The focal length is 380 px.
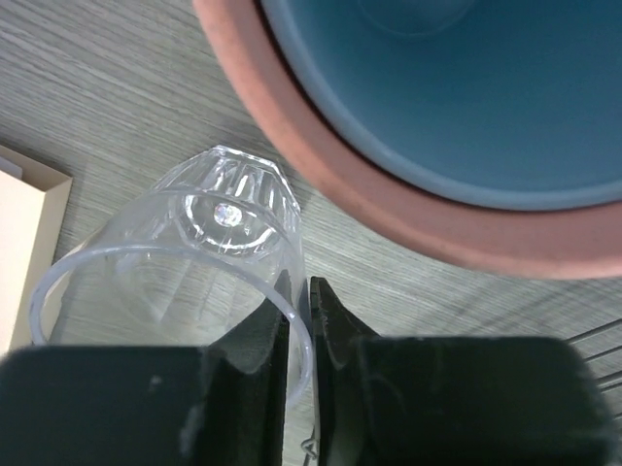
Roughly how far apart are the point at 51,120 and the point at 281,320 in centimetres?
14.7

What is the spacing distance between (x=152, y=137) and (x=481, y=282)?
0.18 metres

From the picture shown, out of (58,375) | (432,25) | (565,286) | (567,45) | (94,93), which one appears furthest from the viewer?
(565,286)

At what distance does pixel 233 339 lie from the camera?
84 mm

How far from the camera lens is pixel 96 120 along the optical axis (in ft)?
0.55

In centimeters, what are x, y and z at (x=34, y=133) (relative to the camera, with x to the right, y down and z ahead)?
(-12.7, -4.7, 17.3)

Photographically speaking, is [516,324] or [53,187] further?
[516,324]

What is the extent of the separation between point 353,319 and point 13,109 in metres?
0.18

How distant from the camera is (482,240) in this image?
5.1 centimetres

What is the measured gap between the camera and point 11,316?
20.3cm

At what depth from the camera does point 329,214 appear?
0.616 feet

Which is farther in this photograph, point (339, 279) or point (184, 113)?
point (339, 279)

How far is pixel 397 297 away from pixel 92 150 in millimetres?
171

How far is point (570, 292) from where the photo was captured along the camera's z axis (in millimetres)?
206

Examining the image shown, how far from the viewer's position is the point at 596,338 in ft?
0.73

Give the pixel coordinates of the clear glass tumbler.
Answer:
[185,262]

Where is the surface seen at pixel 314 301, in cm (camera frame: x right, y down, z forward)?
(0.1, 2.0, 11.6)

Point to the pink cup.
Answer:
(408,223)

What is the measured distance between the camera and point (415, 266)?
0.20m
